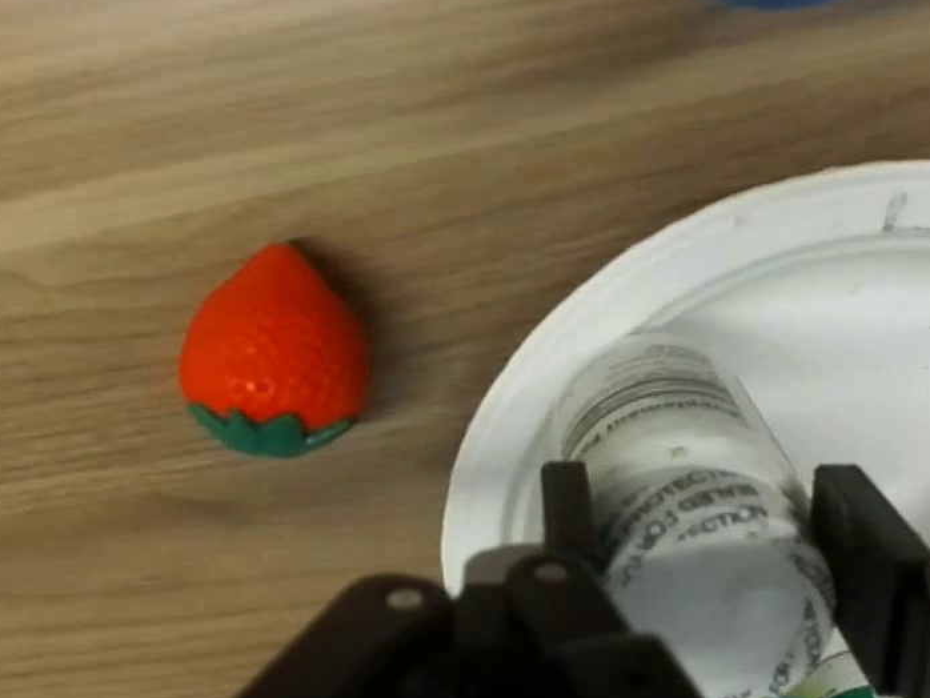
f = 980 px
**Question:** Which of the strawberry plush toy or the white bottle at pixel x=664, y=408 does not have the other one to its left, from the camera's view?
**Answer:** the strawberry plush toy

**Question:** If I pad the canvas so the strawberry plush toy ends up centred, which side needs the extra padding, right or left?
**Answer:** left

